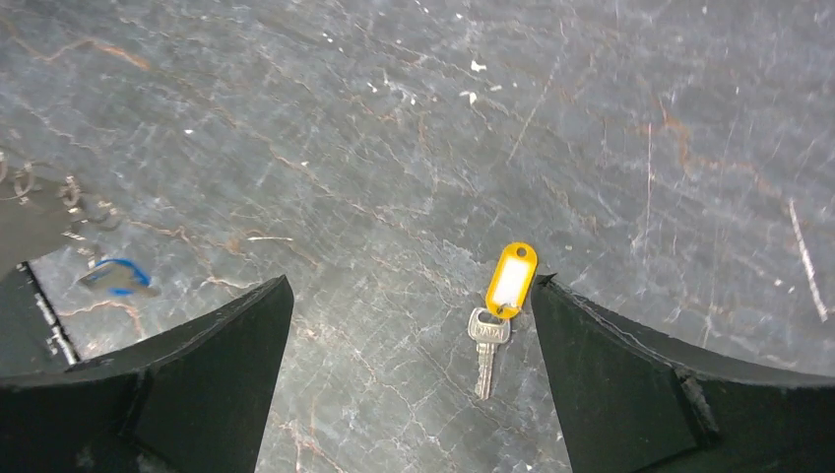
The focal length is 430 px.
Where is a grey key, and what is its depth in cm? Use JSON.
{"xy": [491, 334], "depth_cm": 25.5}
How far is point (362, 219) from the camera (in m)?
0.29
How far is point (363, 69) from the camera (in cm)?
31.7
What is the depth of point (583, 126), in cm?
27.8
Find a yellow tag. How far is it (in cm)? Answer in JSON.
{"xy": [514, 273], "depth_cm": 25.8}
